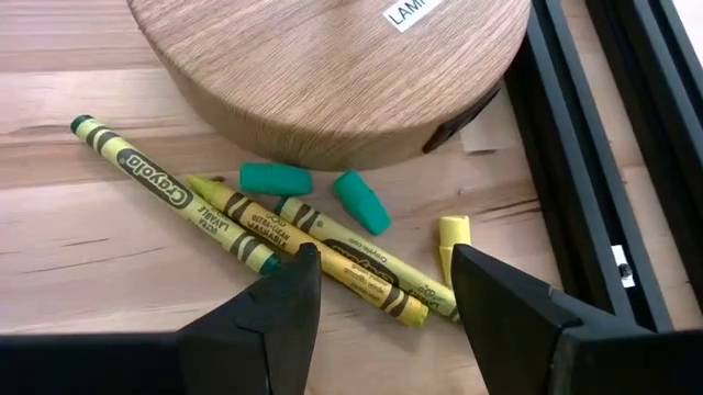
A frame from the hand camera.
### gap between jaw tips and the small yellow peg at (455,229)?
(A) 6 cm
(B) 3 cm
(B) 3 cm

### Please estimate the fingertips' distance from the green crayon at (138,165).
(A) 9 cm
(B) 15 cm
(A) 9 cm

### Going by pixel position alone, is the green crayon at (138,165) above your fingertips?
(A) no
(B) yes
(B) yes

